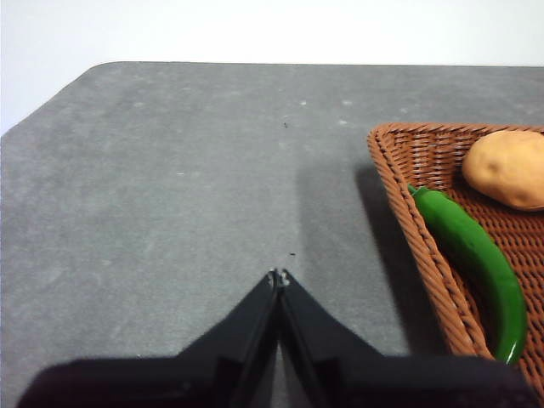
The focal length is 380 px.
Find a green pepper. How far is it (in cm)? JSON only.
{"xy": [472, 259], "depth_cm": 25.7}
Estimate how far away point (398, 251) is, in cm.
31.3
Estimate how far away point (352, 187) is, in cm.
38.9
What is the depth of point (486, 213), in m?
0.33
